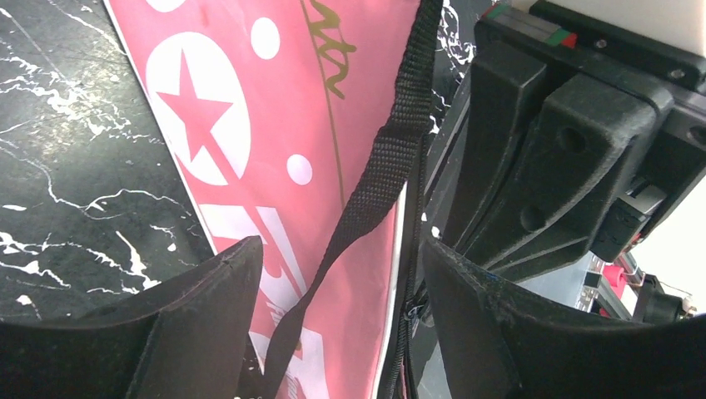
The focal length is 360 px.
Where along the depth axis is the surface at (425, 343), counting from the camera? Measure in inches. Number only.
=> 18.0
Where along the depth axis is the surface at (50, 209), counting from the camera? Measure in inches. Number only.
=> 9.1
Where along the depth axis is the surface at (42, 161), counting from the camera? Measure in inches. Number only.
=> 8.9
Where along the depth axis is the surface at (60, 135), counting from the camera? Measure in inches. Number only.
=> 9.1
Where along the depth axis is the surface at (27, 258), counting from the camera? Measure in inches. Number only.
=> 8.9
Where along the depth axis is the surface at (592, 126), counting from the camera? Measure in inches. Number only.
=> 3.6
